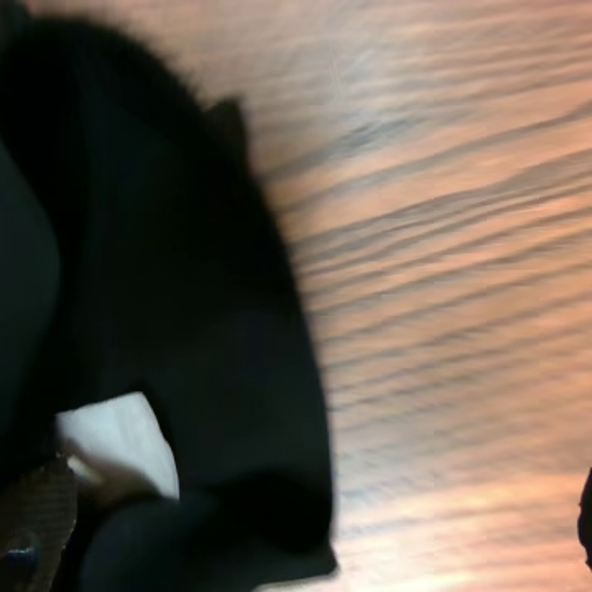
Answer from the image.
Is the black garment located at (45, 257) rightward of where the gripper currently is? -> nope
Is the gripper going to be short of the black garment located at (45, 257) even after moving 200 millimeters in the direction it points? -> nope
